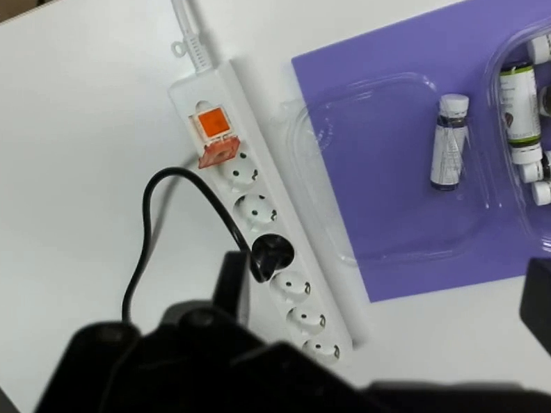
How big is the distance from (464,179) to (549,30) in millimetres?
134

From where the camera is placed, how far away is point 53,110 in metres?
0.485

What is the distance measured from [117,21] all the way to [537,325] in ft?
1.327

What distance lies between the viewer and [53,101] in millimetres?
480

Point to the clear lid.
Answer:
(380,191)

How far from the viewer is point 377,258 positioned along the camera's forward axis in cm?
50.3

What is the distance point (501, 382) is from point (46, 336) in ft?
1.761

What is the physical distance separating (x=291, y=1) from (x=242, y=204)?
0.179m

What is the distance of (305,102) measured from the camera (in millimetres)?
443

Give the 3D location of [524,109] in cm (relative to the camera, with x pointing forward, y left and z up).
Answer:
(37.4, -18.5, 7.2)

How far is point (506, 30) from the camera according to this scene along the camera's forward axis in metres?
0.390

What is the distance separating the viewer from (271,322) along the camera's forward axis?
563 millimetres

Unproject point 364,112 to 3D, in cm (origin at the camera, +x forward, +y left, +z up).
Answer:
(43.8, -7.7, 8.1)

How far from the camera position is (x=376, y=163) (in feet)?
1.500

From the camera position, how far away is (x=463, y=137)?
41.3 centimetres

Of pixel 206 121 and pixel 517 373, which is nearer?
pixel 206 121

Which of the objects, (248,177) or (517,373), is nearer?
(248,177)

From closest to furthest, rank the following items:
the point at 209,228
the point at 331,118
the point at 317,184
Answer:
the point at 331,118, the point at 317,184, the point at 209,228
